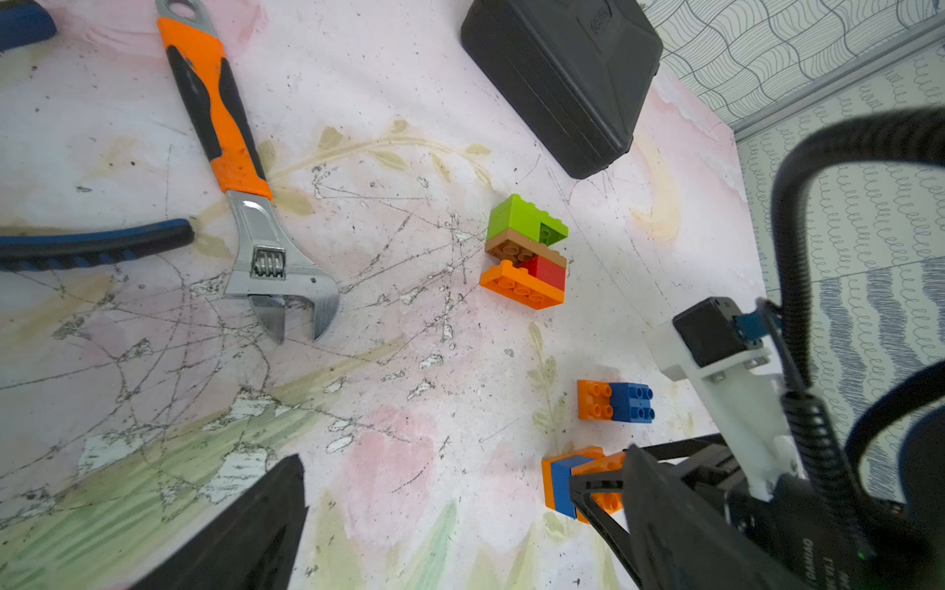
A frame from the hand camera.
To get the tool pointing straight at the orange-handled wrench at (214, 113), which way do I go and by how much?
left: 137 millimeters; up: 86 millimeters
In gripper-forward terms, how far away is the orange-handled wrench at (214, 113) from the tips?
140 millimeters
